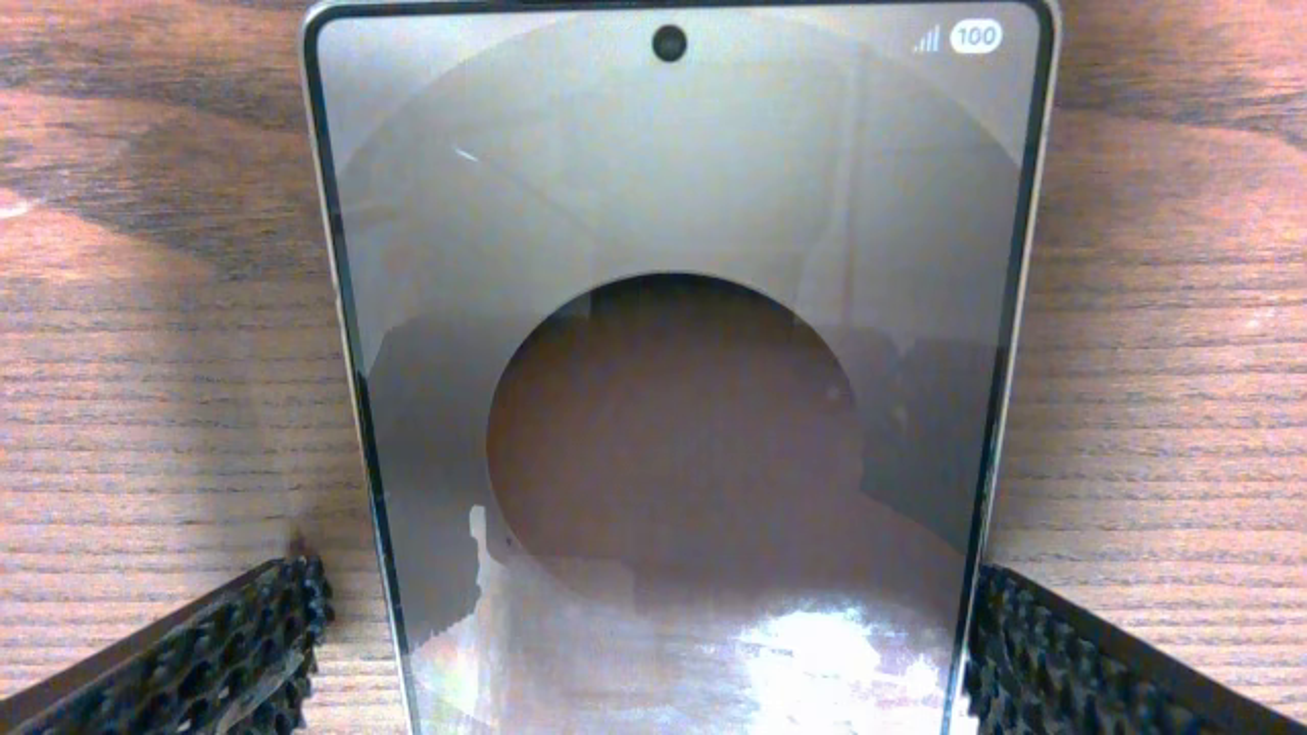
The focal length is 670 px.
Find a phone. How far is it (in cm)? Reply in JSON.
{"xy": [679, 201], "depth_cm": 7.0}
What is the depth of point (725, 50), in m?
0.065
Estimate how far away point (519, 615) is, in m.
0.088
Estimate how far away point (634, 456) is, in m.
0.081
